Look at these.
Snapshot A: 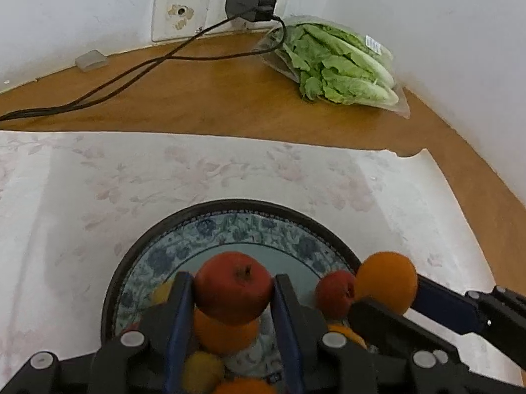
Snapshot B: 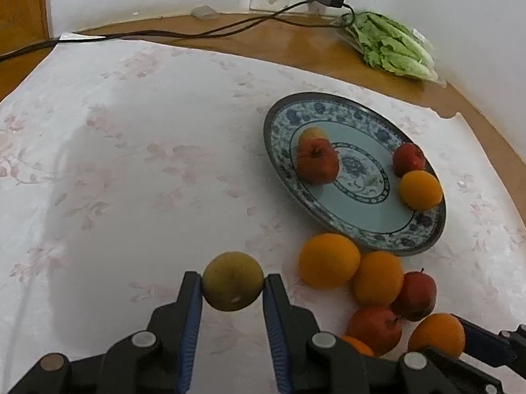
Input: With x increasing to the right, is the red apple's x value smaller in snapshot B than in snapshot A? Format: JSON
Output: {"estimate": "no"}
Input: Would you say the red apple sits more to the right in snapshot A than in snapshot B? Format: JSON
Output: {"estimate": "no"}
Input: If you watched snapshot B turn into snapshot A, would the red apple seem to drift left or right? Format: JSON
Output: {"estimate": "left"}
